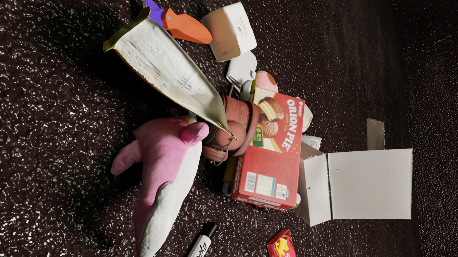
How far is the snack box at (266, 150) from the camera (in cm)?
66.9
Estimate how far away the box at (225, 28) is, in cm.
74.6
